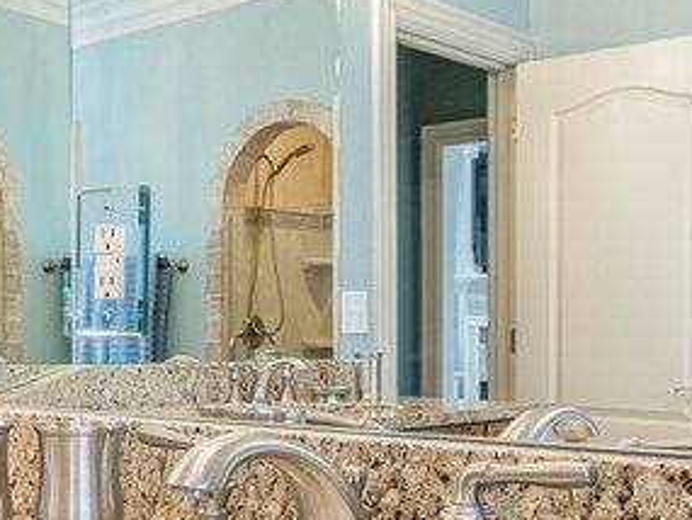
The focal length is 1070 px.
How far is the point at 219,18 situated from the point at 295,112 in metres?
0.25

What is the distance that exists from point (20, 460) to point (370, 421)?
1.79 ft

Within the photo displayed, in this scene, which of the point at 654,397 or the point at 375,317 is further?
the point at 375,317

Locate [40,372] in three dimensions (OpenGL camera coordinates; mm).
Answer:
(-482, -177, -1638)

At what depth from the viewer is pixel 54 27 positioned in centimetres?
169

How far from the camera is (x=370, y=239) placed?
1.12 metres

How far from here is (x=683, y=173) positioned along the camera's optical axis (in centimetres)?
91

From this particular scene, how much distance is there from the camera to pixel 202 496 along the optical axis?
0.82 metres

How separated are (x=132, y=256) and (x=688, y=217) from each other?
34.2 inches

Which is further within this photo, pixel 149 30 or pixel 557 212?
pixel 149 30

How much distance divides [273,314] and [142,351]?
0.28 metres

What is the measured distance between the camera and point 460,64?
3.39 ft

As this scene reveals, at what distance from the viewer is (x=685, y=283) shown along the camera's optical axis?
0.91m

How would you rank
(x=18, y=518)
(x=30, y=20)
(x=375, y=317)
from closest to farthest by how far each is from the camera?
1. (x=375, y=317)
2. (x=18, y=518)
3. (x=30, y=20)

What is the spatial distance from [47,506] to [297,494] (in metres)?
0.32

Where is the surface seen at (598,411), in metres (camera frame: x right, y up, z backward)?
(0.22, -0.14, -0.98)

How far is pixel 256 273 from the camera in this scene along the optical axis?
134 cm

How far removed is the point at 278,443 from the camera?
910 mm

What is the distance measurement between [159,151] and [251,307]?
0.31 m

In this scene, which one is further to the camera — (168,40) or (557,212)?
(168,40)

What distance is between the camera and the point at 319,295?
3.97 ft

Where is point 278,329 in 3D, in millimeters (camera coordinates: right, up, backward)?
(-84, -85, -1312)

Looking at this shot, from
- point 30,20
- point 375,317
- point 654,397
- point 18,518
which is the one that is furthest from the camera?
point 30,20
